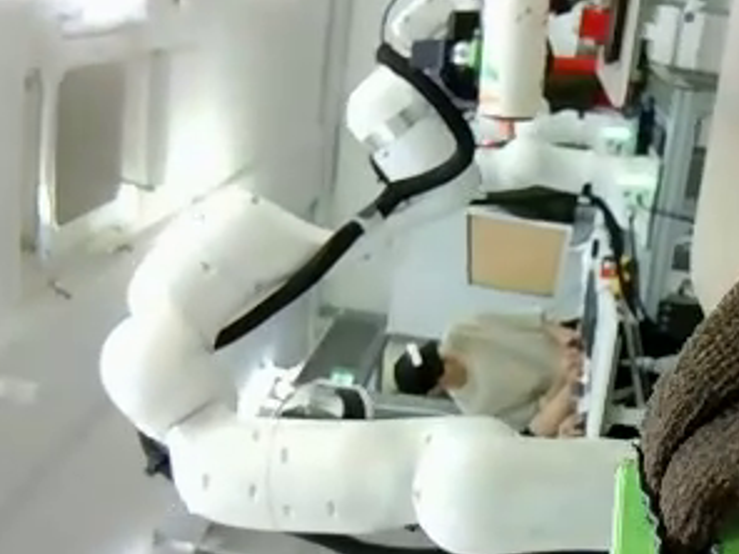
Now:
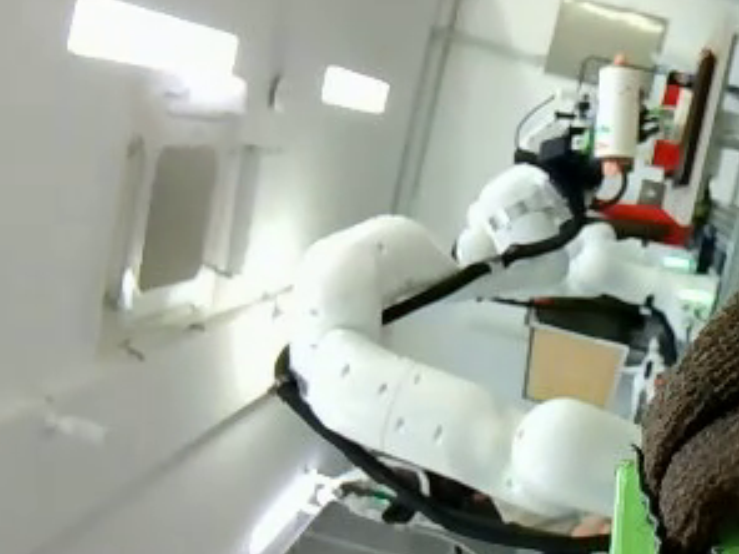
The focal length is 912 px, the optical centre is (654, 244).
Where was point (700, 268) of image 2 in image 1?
[639, 147]
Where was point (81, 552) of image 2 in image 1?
[36, 507]
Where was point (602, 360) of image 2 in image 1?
[546, 242]
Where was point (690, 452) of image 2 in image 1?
on the gripper
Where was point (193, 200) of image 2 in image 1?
[103, 119]
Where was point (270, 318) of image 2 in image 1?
[203, 221]
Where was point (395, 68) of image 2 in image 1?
out of view
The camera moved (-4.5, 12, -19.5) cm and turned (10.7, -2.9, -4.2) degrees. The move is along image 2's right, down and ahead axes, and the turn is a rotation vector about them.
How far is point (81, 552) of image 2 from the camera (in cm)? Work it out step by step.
In image 1: (36, 507)
Lens distortion: too large to triangulate
Depth ≈ 253.9 cm
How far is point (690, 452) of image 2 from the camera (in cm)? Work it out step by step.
In image 1: it moves with the camera, so can't triangulate
Depth ≈ 12.3 cm
